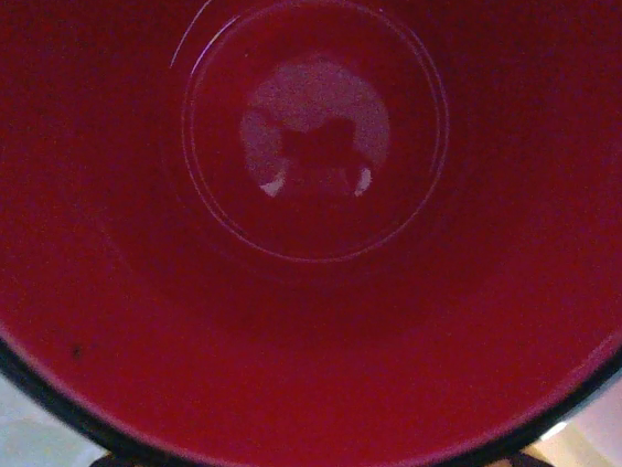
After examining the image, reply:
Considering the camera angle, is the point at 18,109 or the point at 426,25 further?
the point at 426,25

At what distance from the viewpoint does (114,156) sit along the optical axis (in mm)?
88

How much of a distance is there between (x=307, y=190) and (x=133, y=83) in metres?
0.054

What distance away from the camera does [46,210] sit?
0.064 meters

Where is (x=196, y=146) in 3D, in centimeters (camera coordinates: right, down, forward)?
(-3.3, -2.5, 12.5)

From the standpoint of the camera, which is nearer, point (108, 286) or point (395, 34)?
point (108, 286)

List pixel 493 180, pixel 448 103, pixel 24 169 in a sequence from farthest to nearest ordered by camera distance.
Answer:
pixel 448 103
pixel 493 180
pixel 24 169

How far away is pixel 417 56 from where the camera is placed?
117 millimetres

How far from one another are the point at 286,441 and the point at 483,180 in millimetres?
69

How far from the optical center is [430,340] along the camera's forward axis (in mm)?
70

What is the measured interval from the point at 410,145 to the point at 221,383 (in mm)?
88

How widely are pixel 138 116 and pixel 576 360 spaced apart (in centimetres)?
9.7

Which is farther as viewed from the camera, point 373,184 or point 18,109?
point 373,184

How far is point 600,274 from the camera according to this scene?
53mm

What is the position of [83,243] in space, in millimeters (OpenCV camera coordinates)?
(-36, 2, 68)

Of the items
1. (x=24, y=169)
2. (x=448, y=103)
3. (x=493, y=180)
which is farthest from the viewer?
(x=448, y=103)

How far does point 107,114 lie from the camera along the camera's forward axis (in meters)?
0.088

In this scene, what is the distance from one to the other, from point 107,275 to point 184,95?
70 millimetres

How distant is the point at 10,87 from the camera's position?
6.1cm

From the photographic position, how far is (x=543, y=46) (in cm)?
7.3

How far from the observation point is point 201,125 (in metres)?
0.126

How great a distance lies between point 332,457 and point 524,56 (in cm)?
7.5

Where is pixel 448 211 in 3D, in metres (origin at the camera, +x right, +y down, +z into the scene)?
(0.034, -0.005, 0.106)
